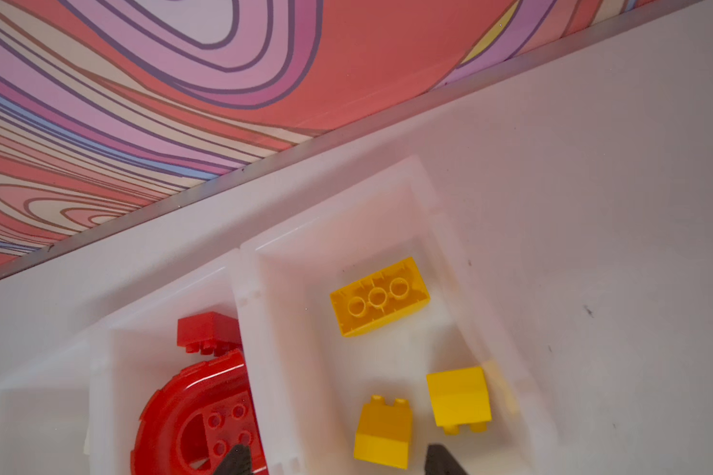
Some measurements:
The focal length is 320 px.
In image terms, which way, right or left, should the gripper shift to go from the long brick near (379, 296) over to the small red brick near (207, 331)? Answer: left
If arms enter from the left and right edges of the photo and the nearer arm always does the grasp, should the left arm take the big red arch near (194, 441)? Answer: yes
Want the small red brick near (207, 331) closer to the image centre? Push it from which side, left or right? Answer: left
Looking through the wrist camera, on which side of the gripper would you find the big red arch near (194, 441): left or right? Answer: left
